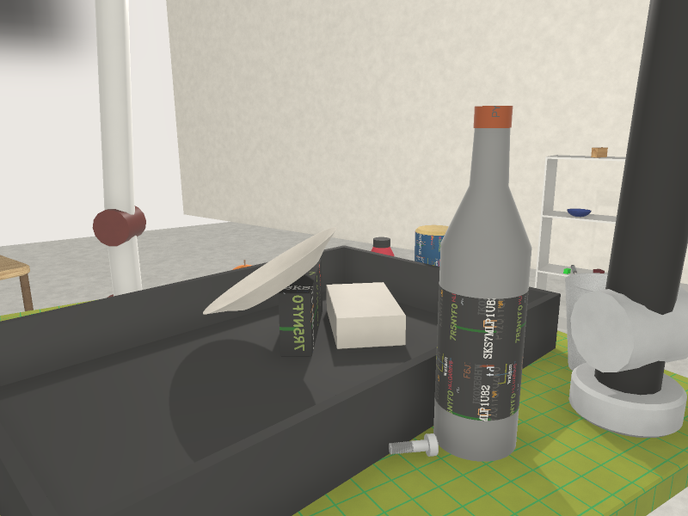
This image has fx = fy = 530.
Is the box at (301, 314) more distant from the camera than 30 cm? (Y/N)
Y.
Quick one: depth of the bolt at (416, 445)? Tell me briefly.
Around 47.0 cm.
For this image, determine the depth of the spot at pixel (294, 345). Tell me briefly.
Maybe 66.9 cm.
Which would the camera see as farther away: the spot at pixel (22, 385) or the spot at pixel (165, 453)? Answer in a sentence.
I'd go with the spot at pixel (22, 385).
